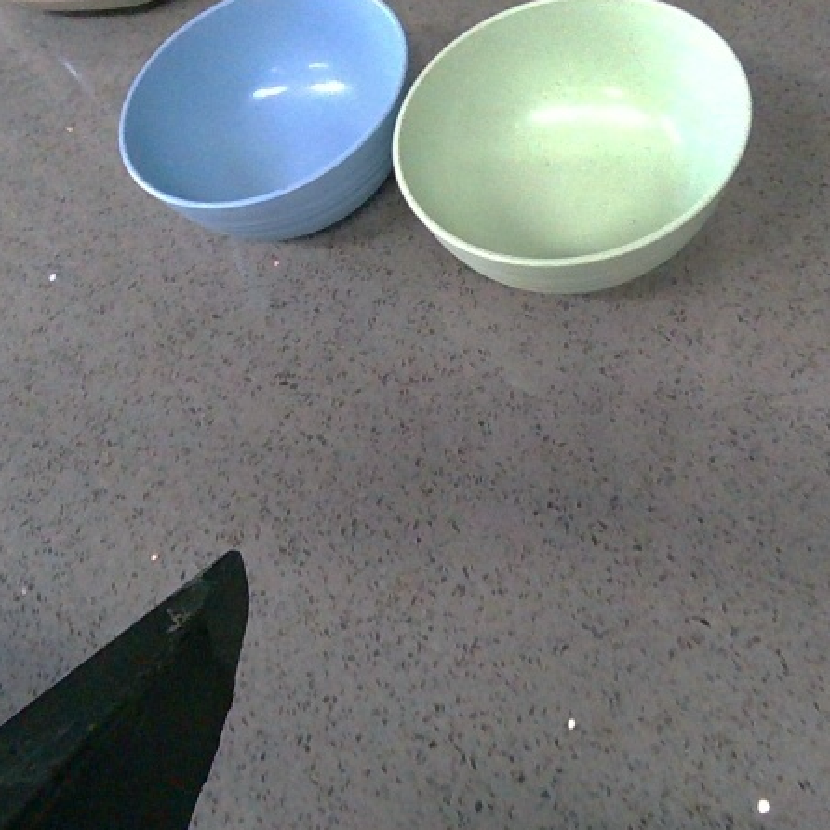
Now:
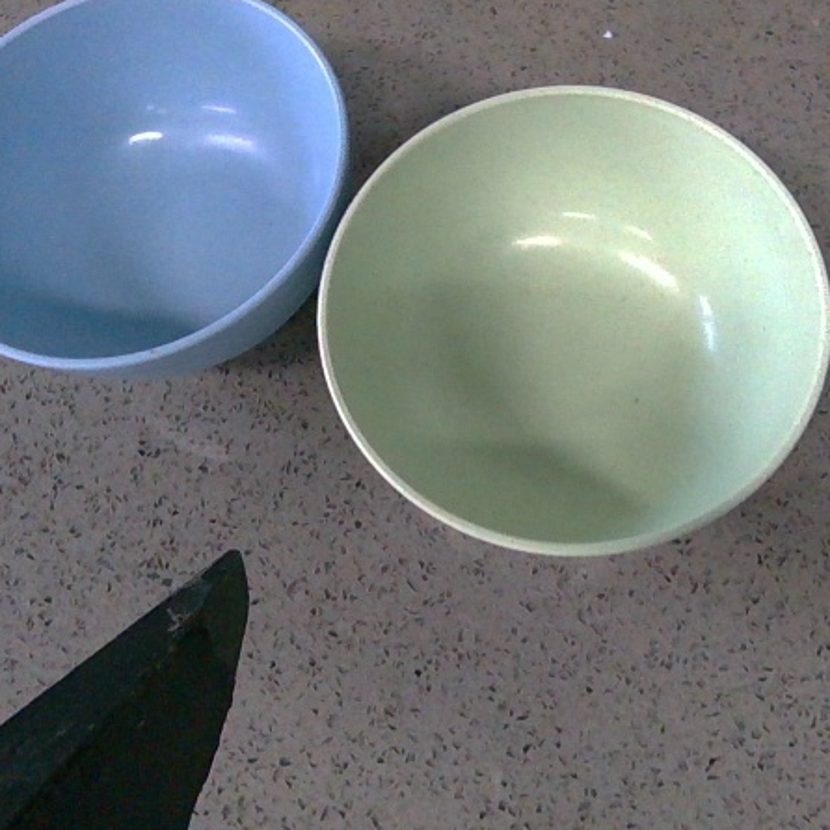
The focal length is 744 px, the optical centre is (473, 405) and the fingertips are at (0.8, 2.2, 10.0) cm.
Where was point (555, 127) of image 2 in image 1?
[552, 25]
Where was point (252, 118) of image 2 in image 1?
[341, 69]
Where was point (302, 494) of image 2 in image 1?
[389, 317]
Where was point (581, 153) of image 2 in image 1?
[573, 42]
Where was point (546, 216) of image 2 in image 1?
[554, 95]
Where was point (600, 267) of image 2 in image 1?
[597, 126]
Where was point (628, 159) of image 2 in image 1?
[607, 41]
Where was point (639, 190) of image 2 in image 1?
[618, 63]
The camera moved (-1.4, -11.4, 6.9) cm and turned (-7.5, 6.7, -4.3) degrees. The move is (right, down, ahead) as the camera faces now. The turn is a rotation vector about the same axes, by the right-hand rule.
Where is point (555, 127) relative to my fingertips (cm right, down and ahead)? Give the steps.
Match in image 1: (552, 25)
Lens distortion: small
Without the rotation = (552, 25) rotated by (7.5, -6.7, 4.3) degrees = (502, -99)
Shift in y = -99 - 127 = -226 px
Pixels from centre = -99 - 405 = -504 px
Depth = (focal length × move down - pixels from centre × move ahead) / shift = (744 × (-11.4) - (-504) × 6.9) / (-226) = (-8481.6 - (-3477.6)) / (-226) = -5004 / (-226) = 22.1 cm
Right of the camera = (x - centre x) × depth / focal length = (555 - 473) × 22.1 / 744 = 2.4 cm
Down from the camera = (y - centre y) × depth / focal length = (127 - 405) × 22.1 / 744 = -8.3 cm
From the fingertips = (right, down, depth) - fingertips = (2.4, -8.3, 22.1) - (0.8, 2.2, 10.0) = (1.6, -10.5, 12.1) cm
Between the fingers? no
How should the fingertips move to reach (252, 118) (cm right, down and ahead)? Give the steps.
Match in image 1: (341, 69)
Lens distortion: small
Without the rotation = (341, 69) rotated by (7.5, -6.7, 4.3) degrees = (268, -82)
Shift in y = -82 - 118 = -200 px
Pixels from centre = -82 - 405 = -487 px
Depth = (focal length × move down - pixels from centre × move ahead) / shift = (744 × (-11.4) - (-487) × 6.9) / (-200) = (-8481.6 - (-3360.3)) / (-200) = -5121.3 / (-200) = 25.6 cm
Right of the camera ≈ -7.7 cm
Down from the camera ≈ -10.0 cm
From the fingertips = (right, down, depth) - fingertips = (-7.7, -10.0, 25.6) - (0.8, 2.2, 10.0) = (-8.5, -12.2, 15.6) cm
Between the fingers? no
